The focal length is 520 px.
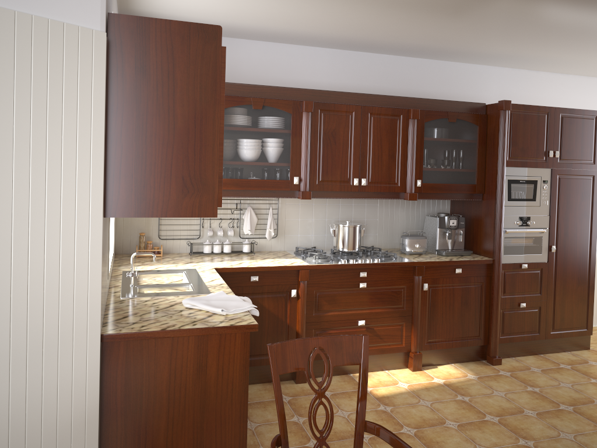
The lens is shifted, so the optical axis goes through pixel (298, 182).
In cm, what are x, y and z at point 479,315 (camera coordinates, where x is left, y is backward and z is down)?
(-141, -400, 103)

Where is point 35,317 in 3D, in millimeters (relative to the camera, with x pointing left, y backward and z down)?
(882, -1730, 453)

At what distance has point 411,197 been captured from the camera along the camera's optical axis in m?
3.86

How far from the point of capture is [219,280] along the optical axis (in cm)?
294

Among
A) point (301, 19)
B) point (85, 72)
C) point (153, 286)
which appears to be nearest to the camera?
point (85, 72)

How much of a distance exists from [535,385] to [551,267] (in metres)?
1.03

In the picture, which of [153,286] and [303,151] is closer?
[153,286]

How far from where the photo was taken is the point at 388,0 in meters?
2.96

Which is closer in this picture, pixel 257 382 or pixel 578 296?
pixel 257 382

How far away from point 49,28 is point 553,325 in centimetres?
422

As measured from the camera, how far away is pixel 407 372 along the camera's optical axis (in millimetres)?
3773

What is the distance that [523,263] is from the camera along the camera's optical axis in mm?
4120

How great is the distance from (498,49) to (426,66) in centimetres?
61

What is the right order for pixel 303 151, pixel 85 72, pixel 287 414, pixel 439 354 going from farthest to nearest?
pixel 439 354, pixel 303 151, pixel 287 414, pixel 85 72

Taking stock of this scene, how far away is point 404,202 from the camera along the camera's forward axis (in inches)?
174

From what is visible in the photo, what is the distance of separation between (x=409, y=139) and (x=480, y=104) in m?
0.72

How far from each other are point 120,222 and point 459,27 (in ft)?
8.92

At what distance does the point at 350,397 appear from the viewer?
10.9ft

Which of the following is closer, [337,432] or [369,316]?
[337,432]

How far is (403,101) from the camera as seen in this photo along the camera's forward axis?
389cm

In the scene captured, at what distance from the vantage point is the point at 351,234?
12.6 feet

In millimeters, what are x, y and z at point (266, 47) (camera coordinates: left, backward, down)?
(251, -4002, -1049)

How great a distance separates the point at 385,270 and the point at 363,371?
2163 millimetres
